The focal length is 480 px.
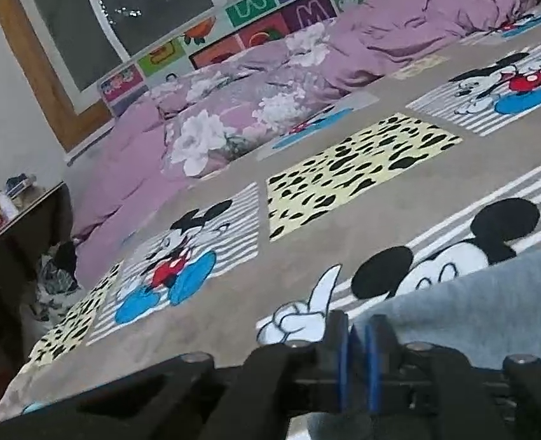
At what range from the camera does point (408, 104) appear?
2.708 ft

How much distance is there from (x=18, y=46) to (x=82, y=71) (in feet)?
0.980

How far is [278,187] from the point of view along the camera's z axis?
791mm

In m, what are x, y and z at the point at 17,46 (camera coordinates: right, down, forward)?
(-0.995, -0.638, 1.540)

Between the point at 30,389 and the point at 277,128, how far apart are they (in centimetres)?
85.3

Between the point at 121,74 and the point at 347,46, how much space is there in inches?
31.86

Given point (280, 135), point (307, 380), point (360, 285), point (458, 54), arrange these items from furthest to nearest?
point (280, 135) > point (458, 54) > point (360, 285) > point (307, 380)

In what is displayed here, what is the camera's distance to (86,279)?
1.390 metres

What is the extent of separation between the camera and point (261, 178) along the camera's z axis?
894 mm

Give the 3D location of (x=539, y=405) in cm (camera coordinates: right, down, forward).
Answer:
(4.6, 3.4, 6.9)

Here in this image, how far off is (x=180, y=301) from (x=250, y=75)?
0.951 meters

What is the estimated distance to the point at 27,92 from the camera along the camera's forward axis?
62.95 inches

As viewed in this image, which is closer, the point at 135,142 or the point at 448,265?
the point at 448,265

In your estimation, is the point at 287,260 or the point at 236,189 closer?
the point at 287,260

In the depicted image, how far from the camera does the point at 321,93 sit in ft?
3.967

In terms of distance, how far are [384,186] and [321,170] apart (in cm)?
21.8

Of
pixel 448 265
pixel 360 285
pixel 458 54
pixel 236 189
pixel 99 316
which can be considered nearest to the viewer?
pixel 448 265

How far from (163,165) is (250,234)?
2.427 ft

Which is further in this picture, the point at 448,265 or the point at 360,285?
the point at 360,285

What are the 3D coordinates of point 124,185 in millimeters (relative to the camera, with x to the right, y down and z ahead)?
(-443, -102, 1387)

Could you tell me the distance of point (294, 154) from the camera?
3.036ft

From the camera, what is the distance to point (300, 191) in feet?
2.292

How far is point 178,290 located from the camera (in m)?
0.613
